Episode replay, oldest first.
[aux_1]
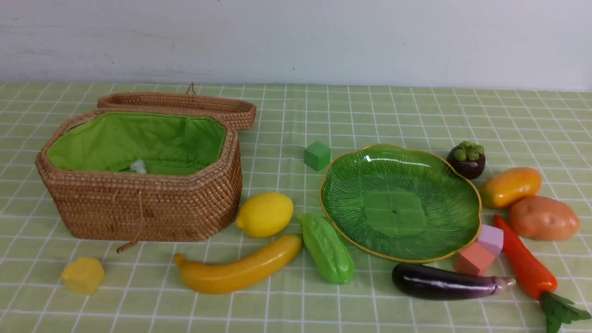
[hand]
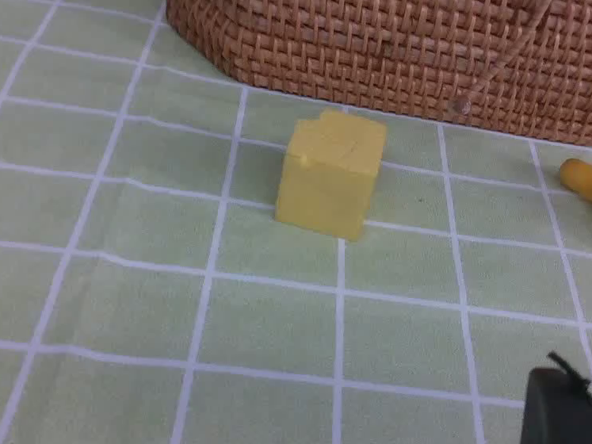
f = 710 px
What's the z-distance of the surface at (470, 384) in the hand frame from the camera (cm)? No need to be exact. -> about 24 cm
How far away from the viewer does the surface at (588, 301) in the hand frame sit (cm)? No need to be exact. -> about 28 cm
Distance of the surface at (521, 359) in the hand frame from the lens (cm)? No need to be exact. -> about 25 cm
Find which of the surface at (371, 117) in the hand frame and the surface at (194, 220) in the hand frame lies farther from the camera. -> the surface at (371, 117) in the hand frame
